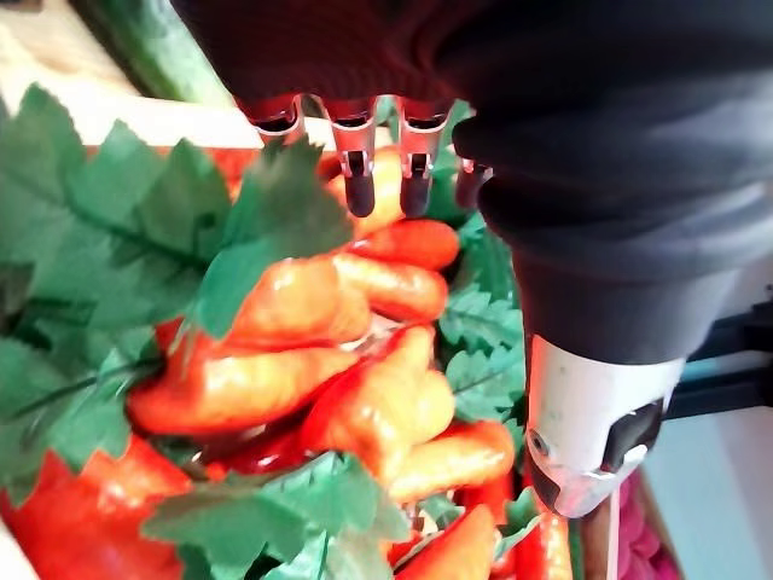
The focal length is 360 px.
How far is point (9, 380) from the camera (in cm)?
10.2
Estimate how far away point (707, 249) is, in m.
0.052
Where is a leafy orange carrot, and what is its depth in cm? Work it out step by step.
Location: (406, 293)
Endpoints: (382, 314), (392, 263)
Size in pixels = sqrt((392 - 382)^2 + (314 - 263)^2) = 52 px
Physical size: about 3.7 cm
Depth = focal length * physical size / size in pixels = 360 * 3.7 / 52 = 25.6 cm
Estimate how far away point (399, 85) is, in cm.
7.4
